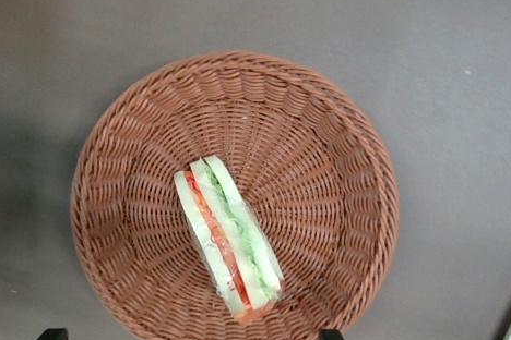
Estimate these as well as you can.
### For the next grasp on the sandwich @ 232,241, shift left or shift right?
right

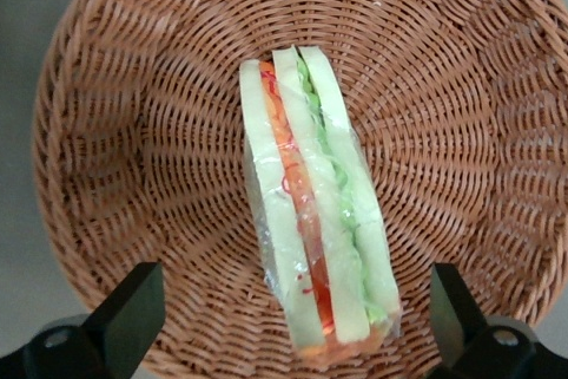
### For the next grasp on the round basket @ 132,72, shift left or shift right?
left

